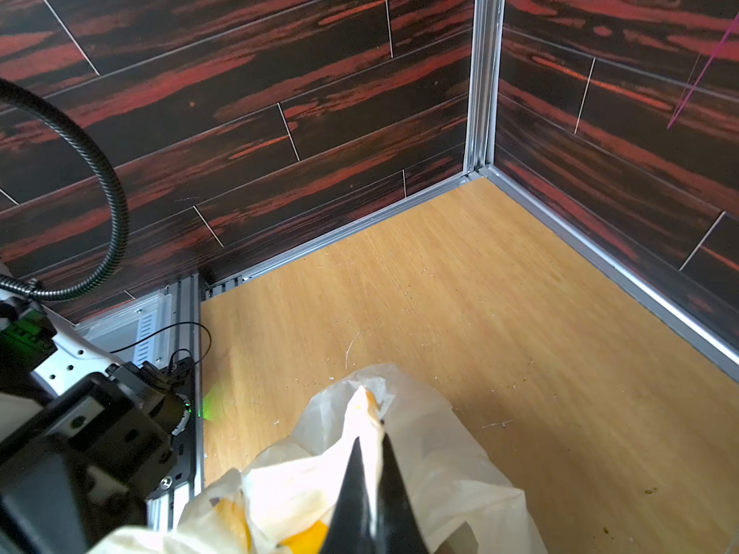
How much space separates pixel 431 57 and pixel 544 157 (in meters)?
0.287

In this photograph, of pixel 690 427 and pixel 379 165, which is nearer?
pixel 690 427

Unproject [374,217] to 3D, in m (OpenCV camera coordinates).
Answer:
(0.012, -0.138, 0.773)

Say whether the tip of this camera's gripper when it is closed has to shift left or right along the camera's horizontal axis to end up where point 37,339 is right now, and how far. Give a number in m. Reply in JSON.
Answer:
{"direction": "left", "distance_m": 0.224}

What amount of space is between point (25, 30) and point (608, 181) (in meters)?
0.853

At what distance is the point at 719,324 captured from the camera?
0.435m

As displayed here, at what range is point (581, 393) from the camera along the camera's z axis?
42.5cm

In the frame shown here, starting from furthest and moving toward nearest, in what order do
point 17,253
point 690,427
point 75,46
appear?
point 17,253, point 75,46, point 690,427

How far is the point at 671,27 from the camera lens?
353 millimetres

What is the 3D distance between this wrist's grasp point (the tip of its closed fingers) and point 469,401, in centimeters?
39.3

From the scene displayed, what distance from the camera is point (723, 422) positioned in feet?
1.243

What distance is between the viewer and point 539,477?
37.8cm

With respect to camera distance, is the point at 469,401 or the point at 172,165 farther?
the point at 172,165

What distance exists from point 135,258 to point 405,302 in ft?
1.877

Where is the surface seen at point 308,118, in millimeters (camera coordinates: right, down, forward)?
(-118, -284, 592)

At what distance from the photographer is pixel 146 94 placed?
0.477 metres

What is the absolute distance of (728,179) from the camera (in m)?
0.362

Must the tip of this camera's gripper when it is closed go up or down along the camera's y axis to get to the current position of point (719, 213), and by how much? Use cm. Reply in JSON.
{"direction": "up", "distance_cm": 12.2}

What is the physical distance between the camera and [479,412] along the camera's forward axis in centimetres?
43.3

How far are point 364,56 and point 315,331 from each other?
47.4cm

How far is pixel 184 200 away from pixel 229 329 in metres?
0.257

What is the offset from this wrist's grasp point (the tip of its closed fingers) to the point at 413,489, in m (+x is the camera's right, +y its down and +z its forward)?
(0.022, 0.061, 0.081)

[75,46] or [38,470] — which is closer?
[38,470]

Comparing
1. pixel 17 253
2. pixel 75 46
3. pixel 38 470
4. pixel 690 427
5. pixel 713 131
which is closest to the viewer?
pixel 38 470

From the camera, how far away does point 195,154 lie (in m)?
0.558

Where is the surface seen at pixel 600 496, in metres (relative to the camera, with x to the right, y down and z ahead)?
(0.261, 0.232, 0.358)

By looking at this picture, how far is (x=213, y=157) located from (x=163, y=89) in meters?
0.119
